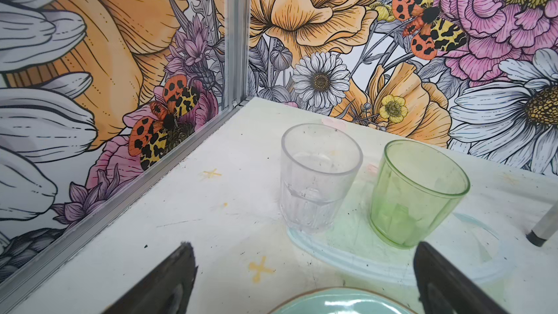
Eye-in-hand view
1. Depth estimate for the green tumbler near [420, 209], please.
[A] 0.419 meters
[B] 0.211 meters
B
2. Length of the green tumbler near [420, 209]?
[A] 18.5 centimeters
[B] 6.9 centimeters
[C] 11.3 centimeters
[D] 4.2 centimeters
C
